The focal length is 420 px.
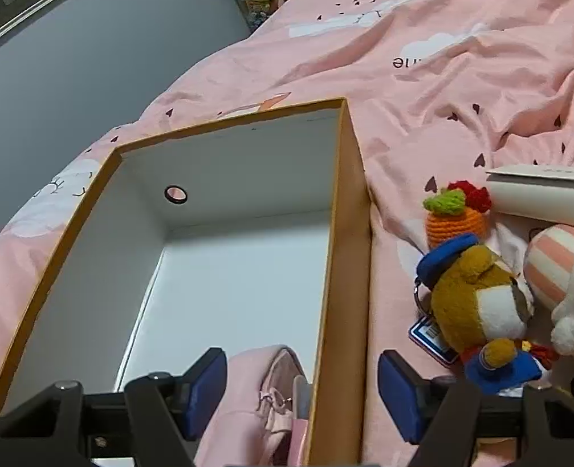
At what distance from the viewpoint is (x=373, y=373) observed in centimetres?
26.4

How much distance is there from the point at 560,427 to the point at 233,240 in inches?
14.13

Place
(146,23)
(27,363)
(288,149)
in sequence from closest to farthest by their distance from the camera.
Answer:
1. (27,363)
2. (288,149)
3. (146,23)

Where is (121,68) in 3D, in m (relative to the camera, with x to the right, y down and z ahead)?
(-0.668, -0.666, 1.528)

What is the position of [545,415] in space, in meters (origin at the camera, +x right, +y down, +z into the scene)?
(0.052, 0.036, 0.068)

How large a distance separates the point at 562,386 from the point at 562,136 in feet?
0.76

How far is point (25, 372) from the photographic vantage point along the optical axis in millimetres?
251

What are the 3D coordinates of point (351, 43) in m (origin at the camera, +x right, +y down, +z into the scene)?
(0.091, -0.274, 0.564)

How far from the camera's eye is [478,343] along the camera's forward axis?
0.693 feet

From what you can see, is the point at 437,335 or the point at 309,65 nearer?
the point at 437,335

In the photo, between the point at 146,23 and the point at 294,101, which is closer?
the point at 294,101

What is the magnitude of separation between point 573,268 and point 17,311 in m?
0.41

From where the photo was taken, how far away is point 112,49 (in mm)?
1474

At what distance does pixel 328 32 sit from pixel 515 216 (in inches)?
18.73

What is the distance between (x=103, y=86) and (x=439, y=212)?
155.3 centimetres

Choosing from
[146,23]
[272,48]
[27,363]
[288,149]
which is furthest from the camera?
[146,23]

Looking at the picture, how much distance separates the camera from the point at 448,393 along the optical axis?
0.09 m

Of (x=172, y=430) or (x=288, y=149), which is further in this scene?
(x=288, y=149)

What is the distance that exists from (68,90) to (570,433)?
1.66 m

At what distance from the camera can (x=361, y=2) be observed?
0.76 m

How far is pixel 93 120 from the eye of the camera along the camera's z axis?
1467 mm

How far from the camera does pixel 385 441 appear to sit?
0.23 m

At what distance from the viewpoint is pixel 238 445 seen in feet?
0.61
